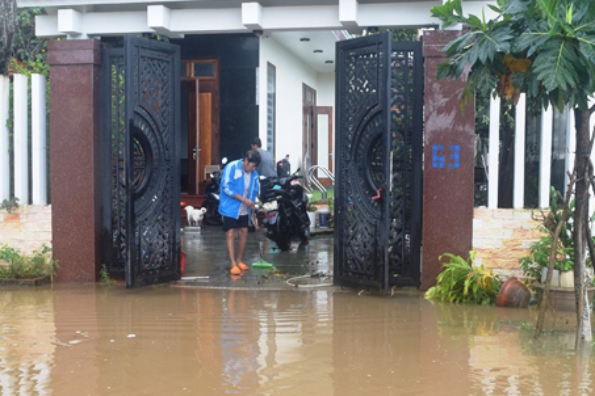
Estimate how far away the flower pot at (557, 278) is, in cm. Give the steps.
Edges: (540, 276), (574, 281)
True size ≈ 33.0 cm
Size in pixels = √((574 - 540)² + (281 - 276)²) = 34 px
Focal length ≈ 890 px
Distance from the camera = focal length × true size / size in pixels = 890 × 33.0 / 34 = 863.8 cm
